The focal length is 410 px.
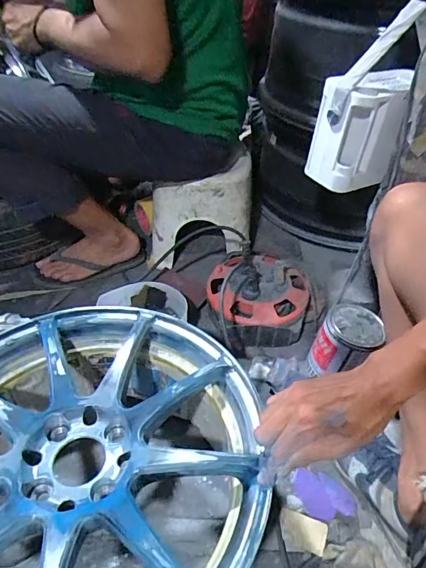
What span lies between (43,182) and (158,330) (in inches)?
14.84

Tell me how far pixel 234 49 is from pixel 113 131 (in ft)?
0.850

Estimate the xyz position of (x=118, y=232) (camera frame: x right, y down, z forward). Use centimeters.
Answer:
(-20.6, -11.2, 90.8)

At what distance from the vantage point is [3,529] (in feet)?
1.297

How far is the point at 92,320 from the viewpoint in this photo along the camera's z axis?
23.99 inches

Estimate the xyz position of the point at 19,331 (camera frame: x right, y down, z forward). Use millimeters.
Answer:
(-269, 66, 578)

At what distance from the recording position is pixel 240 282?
0.831m

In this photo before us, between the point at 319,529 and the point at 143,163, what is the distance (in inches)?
26.64

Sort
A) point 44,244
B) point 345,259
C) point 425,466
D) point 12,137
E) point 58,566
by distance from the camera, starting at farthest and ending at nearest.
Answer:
1. point 345,259
2. point 44,244
3. point 12,137
4. point 425,466
5. point 58,566

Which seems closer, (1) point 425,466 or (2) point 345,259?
(1) point 425,466

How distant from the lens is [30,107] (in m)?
0.666

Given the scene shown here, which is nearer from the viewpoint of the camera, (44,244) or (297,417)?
(297,417)

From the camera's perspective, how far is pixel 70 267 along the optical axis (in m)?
0.896

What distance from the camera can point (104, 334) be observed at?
61.4cm

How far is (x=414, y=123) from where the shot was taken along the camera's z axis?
62.3cm

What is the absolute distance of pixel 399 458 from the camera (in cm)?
56.2

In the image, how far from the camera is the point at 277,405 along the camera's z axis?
42.5 cm

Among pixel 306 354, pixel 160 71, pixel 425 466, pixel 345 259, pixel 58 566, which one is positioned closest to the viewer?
pixel 58 566

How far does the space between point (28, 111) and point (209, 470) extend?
605mm

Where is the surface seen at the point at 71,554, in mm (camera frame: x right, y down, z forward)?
(-131, 251, 385)

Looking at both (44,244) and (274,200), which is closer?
(44,244)

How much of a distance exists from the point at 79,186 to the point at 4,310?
29.4cm

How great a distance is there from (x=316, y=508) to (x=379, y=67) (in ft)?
2.174
